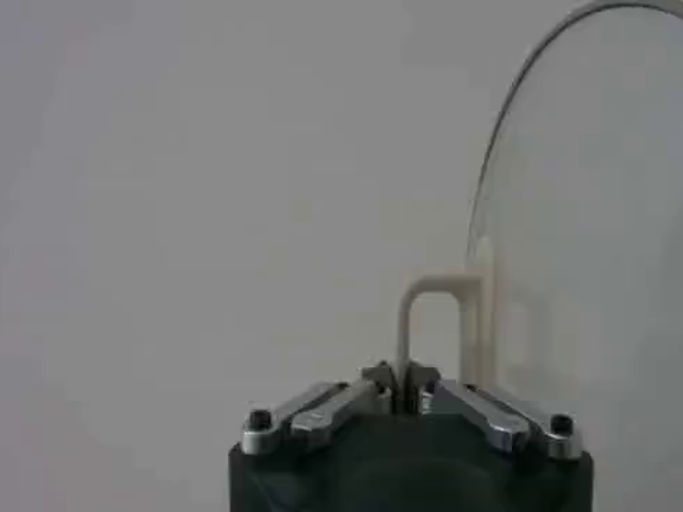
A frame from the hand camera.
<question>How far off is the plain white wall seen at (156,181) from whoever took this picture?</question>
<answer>From the viewpoint of this photo, the plain white wall seen at (156,181) is 0.489m away.</answer>
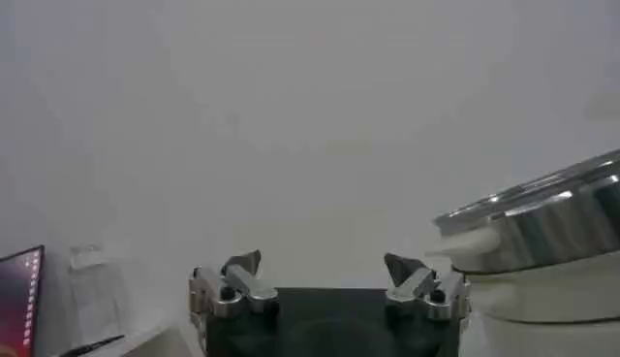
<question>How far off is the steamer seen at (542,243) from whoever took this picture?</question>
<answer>From the viewpoint of this photo, the steamer seen at (542,243) is 0.322m away.</answer>
